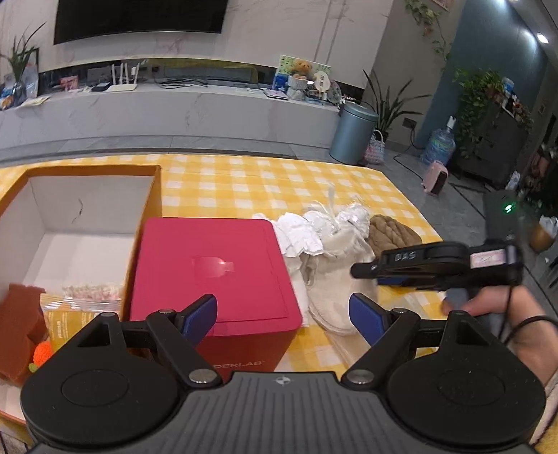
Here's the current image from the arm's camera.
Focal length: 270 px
1. I need to know if the spot at pixel <51, 227> is closer than 10 centimeters to the camera. Return a boolean.
false
2. Depth of the spot at pixel <116, 189> from the viewer? [cm] Round it. Number only.
30
3. If I'm looking through this camera, how far away is the spot at pixel <379, 210>? [cm] Round it. Number only.
56
